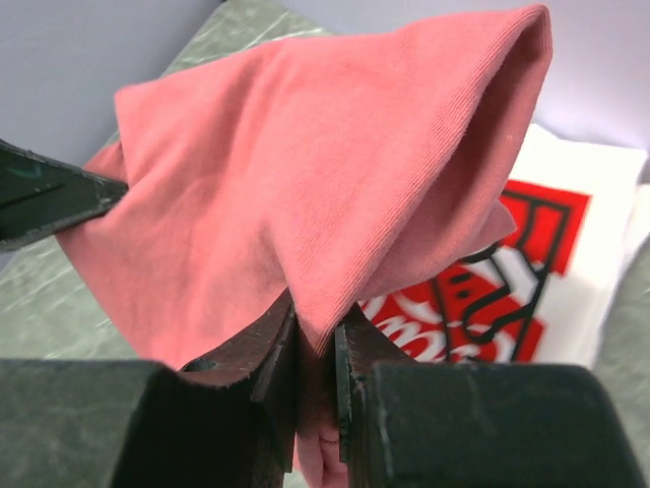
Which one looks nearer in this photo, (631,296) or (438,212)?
(438,212)

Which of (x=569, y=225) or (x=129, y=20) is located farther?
(x=129, y=20)

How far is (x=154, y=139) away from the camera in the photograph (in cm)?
22.6

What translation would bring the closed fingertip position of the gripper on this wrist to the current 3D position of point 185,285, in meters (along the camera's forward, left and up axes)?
(0.053, 0.070, -0.003)

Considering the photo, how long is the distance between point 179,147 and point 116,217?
58mm

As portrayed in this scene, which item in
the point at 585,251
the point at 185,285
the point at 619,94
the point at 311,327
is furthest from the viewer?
the point at 585,251

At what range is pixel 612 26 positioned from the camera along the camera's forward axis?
8.69 inches

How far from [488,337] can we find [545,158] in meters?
0.145

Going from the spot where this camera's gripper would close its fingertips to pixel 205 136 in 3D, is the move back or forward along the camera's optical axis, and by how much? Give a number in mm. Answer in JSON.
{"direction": "forward", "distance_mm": 55}

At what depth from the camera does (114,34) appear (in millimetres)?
542

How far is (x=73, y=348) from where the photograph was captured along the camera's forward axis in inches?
18.97

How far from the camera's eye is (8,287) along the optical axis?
565 millimetres

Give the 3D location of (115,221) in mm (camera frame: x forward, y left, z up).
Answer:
(226, 124, 12)

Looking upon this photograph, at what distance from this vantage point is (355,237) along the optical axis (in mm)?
114

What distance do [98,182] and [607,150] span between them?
13.74 inches

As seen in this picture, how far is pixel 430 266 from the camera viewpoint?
12.7 cm

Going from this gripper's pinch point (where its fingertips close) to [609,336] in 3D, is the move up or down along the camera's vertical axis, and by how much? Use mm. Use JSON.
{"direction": "down", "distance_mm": 50}

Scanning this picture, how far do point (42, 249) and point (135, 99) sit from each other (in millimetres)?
438

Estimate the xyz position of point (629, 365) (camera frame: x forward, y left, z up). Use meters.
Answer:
(0.277, -0.208, -0.087)

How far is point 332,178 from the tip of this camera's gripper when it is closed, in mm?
44

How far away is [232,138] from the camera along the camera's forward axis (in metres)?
0.198

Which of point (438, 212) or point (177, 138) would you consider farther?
point (177, 138)

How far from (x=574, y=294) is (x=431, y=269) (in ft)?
0.650

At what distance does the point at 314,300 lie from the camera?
0.363 ft

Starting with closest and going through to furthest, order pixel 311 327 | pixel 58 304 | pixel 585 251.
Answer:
pixel 311 327, pixel 585 251, pixel 58 304

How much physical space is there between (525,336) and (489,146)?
7.82 inches

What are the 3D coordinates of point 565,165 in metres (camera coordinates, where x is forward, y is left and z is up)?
(0.300, -0.176, 0.058)
